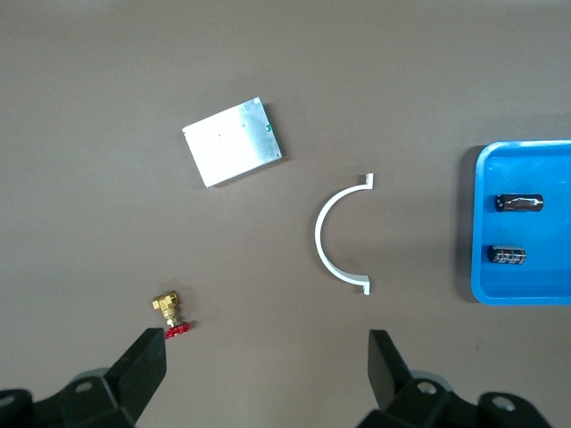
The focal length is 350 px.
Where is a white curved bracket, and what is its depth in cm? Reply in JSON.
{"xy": [359, 280], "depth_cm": 57.1}
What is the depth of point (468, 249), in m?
0.581
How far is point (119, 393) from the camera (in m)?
0.113
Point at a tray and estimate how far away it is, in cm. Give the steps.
Position in the image: (510, 167)
Edge pixels: (521, 141), (521, 304)
Size in the image = 304 − 141 = 163 px
Actual size ≈ 26.1 cm
Distance = focal length × actual size ÷ size in the image = 350 × 26.1 ÷ 163 = 56.0 cm
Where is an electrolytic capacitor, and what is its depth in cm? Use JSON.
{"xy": [506, 202], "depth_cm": 54.2}
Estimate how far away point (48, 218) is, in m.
0.600
